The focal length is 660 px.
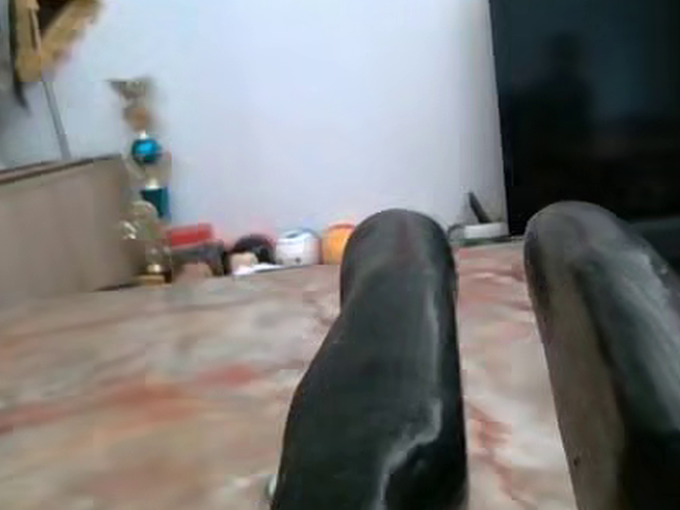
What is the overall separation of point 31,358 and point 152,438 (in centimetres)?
33.2

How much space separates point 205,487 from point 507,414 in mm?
213

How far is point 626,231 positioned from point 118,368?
67.1 cm

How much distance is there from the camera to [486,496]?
0.373 meters

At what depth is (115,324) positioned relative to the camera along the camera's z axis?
85.9 cm

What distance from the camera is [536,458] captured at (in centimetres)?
39.8

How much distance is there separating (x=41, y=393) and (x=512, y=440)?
46.8 centimetres

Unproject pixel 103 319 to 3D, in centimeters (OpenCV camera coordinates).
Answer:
(-31.0, 8.6, 88.9)

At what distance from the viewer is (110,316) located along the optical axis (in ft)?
2.950

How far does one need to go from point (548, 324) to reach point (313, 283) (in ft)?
2.603

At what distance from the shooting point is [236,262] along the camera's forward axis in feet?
4.740

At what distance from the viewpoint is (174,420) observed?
548mm

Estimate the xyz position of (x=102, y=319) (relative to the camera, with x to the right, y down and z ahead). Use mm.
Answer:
(-312, 86, 891)

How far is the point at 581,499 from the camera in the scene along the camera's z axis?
79 millimetres

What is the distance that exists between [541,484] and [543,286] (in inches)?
12.82

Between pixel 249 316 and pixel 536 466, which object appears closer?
pixel 536 466

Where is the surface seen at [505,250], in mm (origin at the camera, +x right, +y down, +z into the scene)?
(226, -5, 869)

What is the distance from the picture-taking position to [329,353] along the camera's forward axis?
0.072m

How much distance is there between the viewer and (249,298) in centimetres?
87.2
